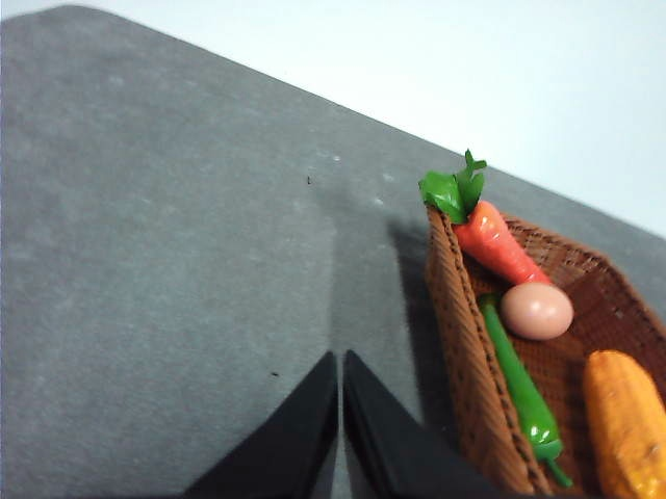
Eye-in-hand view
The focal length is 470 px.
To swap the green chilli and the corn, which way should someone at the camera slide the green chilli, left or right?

right

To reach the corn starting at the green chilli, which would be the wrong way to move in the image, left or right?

left

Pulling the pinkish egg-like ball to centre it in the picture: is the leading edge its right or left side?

left

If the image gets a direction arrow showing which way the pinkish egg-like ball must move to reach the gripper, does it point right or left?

left

